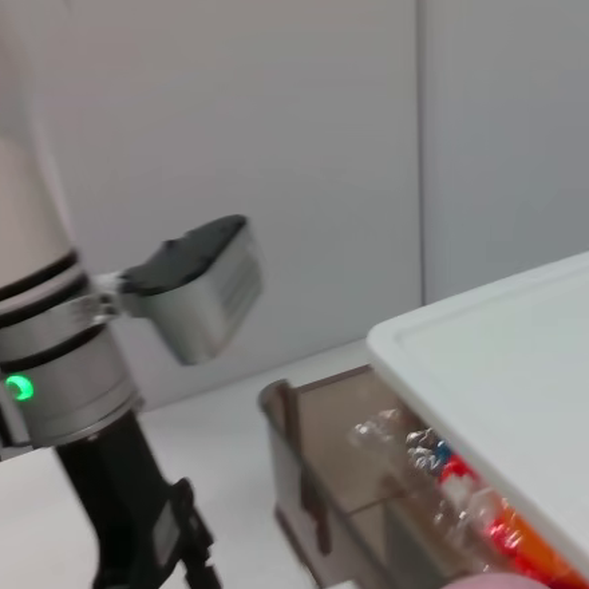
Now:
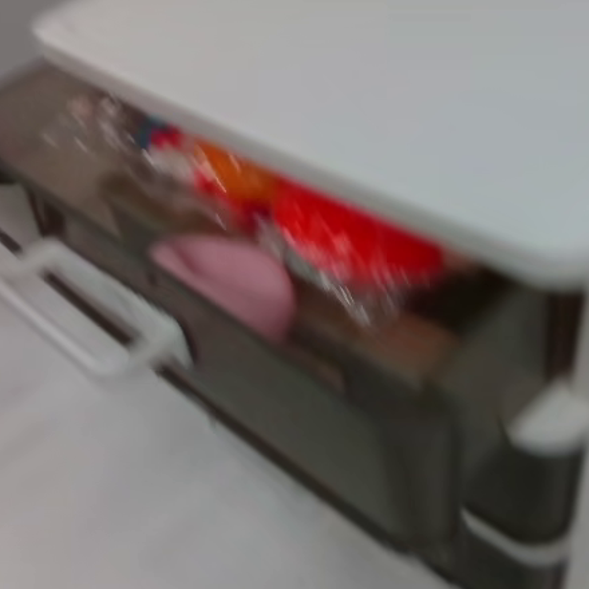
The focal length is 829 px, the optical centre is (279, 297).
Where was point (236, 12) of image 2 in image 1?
[576, 378]
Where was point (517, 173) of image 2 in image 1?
out of view
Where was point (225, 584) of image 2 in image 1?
out of view
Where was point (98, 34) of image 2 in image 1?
[431, 363]
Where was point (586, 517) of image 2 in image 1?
out of view
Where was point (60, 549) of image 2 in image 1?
out of view
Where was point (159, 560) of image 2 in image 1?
out of view
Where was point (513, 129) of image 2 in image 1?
out of view
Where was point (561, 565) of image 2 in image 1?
out of view
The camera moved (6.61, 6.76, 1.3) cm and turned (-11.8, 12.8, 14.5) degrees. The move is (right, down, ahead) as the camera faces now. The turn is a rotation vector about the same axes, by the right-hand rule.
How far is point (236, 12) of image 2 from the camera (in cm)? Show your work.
In image 1: (576, 378)
Lens distortion: small
Corrected for the turn = (576, 378) rotated by (11.8, -12.8, -14.5) degrees = (371, 157)
Shift in y = 157 - 12 = 145 px
Pixels from centre = 157 - 297 = -140 px
Depth = (focal length · move down - pixels from centre · move ahead) / shift = (829 · 6.76 - (-140) · 1.3) / 145 = (5604.04 - (-182)) / 145 = 5786.04 / 145 = 39.9 cm
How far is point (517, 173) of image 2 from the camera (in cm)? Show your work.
In image 1: out of view, so can't triangulate
Depth ≈ 28.6 cm
